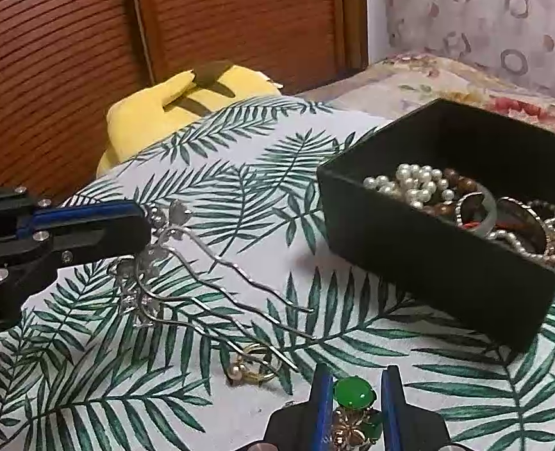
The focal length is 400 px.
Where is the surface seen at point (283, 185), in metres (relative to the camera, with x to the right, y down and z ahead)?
(0.004, -0.030, 0.300)

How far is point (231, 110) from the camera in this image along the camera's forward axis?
1.499 feet

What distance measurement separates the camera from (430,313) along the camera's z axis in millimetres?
182

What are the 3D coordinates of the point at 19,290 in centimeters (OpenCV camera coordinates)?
(-9.0, 1.8, 11.4)

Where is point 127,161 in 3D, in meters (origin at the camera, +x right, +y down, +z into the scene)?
(-0.164, -0.072, 0.402)

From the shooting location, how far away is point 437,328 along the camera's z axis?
6.87 inches

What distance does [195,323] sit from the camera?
20.9 cm

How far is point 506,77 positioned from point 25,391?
221.0cm

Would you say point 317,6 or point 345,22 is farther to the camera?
point 345,22

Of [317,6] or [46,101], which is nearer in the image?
[46,101]

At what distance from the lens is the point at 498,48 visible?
5.497 ft

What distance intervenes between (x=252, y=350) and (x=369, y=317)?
0.061m

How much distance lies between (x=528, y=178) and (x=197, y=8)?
0.920 m

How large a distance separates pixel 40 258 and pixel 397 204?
0.146 m

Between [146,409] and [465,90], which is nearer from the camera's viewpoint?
[146,409]

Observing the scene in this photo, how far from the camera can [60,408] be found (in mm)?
180

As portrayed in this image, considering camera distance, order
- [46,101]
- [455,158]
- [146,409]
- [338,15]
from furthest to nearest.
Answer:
[338,15] > [46,101] > [455,158] > [146,409]

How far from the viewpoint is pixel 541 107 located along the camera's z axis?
99.9 cm

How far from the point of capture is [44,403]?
0.605ft

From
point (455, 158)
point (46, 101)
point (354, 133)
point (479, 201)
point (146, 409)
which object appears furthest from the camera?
point (46, 101)

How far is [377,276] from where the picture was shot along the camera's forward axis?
8.23 inches

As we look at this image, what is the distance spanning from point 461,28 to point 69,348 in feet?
7.220

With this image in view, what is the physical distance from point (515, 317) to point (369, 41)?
2341mm
